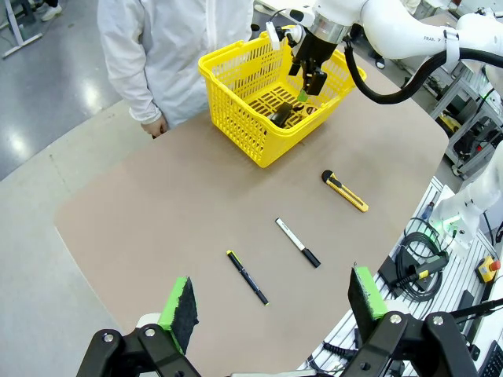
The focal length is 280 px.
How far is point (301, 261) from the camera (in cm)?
59.0
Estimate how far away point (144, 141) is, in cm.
170.7
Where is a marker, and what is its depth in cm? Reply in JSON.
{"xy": [304, 250], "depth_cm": 59.3}
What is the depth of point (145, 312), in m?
0.49
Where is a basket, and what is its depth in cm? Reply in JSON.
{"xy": [248, 82], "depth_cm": 71.4}
